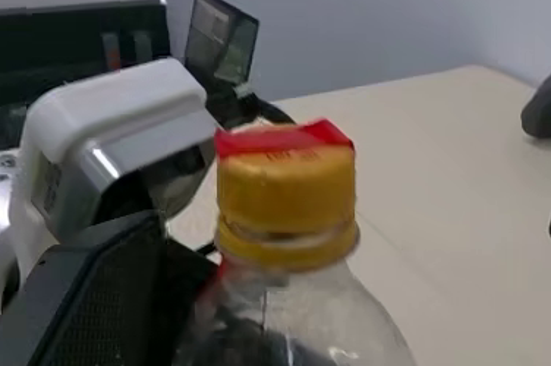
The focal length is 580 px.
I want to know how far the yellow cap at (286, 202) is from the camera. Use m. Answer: 0.100 m
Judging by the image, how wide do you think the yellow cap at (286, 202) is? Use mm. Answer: 25 mm
